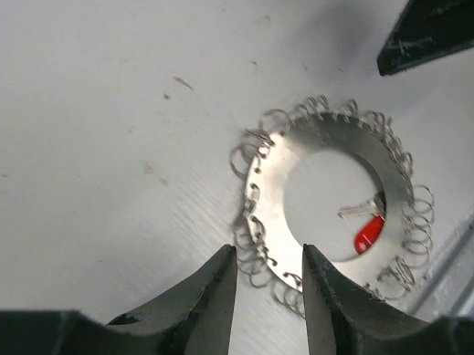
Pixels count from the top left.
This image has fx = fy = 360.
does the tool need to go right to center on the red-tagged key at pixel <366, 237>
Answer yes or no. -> Yes
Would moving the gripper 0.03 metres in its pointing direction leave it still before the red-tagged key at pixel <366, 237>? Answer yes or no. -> Yes
